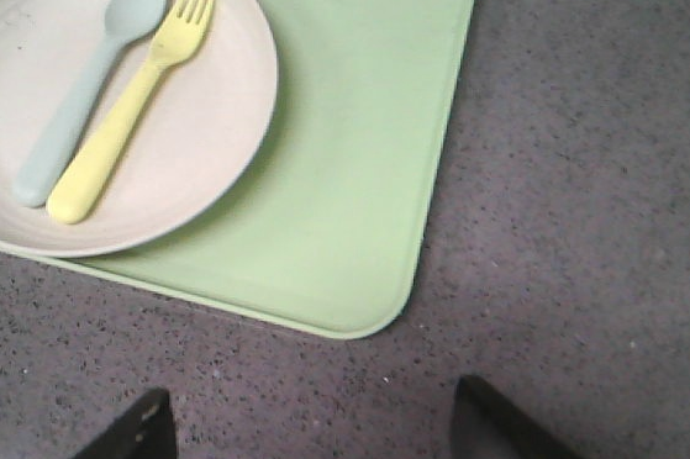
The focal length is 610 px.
Which way, left or right, should the yellow fork at (180,35) be dragged across the image to reach the cream-white plate at (5,51)?
left

Horizontally in the image, is the yellow fork at (180,35) on the left or the right of the light-green tray at (309,246)?
left

Considering only the image's vertical axis, to reach the light-green tray at (309,246), which way does the yellow fork at (180,35) need to move?
down

